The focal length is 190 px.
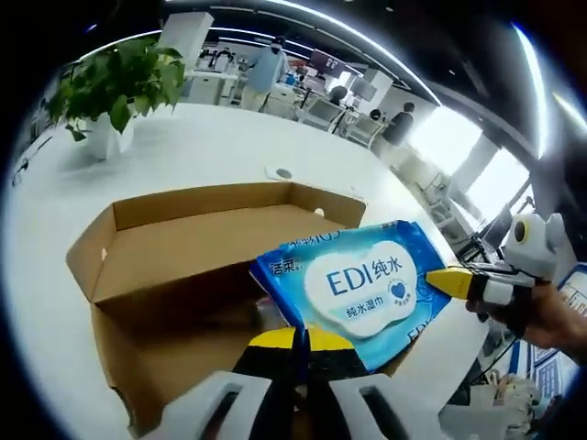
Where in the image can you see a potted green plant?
(120, 82)

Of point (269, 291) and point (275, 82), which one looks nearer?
point (269, 291)

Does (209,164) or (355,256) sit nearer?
(355,256)

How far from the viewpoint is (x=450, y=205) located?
1635 mm

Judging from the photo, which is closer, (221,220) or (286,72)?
(221,220)

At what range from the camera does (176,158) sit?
33.9 centimetres

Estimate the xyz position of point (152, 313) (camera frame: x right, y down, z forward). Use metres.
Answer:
(-0.138, 0.069, 0.129)

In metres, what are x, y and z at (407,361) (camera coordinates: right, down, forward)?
(0.174, 0.204, 0.236)

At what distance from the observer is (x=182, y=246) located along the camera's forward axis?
16.0cm

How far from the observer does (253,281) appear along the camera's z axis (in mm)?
189

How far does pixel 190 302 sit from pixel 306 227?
15.8cm

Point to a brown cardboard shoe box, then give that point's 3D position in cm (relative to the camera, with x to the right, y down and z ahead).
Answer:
(174, 244), at (-12.7, 0.6, 16.2)

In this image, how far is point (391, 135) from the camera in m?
2.486

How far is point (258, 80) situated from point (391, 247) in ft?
8.367

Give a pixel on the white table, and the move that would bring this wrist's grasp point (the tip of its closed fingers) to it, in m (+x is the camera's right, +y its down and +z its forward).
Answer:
[202,143], offset (-0.260, -0.299, 0.290)

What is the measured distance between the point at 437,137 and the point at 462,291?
4841 millimetres

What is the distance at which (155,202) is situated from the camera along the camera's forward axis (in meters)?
0.200

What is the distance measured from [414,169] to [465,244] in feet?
11.523

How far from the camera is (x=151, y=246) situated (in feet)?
0.495

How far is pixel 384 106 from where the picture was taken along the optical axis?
12.881 ft
